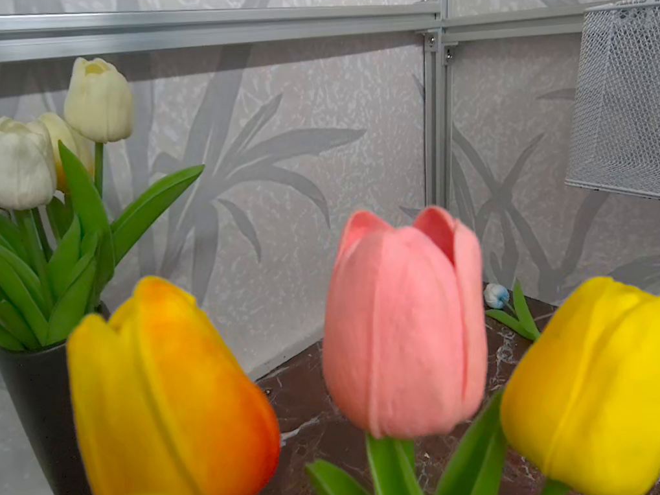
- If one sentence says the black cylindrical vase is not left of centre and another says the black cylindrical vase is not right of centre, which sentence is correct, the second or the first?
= the second
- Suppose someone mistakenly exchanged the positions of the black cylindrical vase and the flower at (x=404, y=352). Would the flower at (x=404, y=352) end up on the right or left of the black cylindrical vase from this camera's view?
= left
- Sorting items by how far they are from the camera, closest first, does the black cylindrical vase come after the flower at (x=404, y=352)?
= yes
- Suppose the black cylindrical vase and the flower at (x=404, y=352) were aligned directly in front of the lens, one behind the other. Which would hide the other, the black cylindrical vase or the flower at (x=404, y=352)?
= the flower
